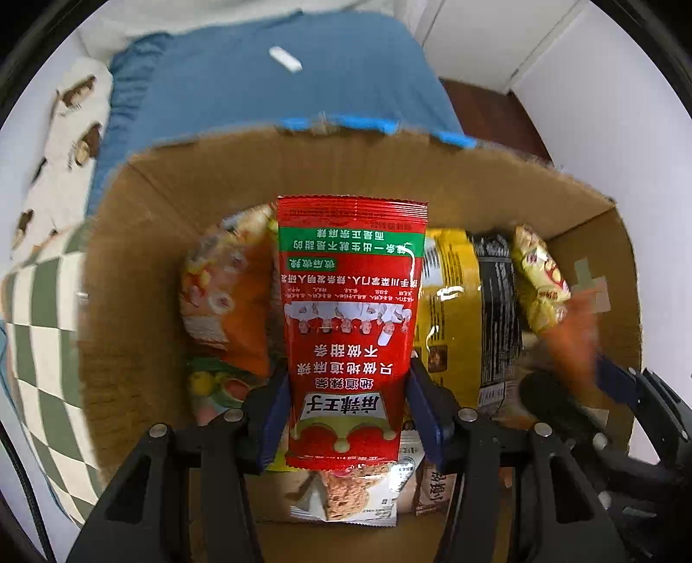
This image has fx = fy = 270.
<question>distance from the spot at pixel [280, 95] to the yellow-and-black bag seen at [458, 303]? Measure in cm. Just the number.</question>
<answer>75</answer>
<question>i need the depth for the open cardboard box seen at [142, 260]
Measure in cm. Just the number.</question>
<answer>12</answer>
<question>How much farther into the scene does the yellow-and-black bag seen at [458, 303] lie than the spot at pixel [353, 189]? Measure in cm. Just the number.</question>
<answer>2</answer>
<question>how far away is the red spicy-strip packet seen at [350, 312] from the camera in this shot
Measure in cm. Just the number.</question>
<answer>9</answer>
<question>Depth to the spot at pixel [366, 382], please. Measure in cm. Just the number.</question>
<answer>10</answer>
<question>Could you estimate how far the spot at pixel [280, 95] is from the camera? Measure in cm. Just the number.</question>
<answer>59</answer>
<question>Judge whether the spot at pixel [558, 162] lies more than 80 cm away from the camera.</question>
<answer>yes</answer>
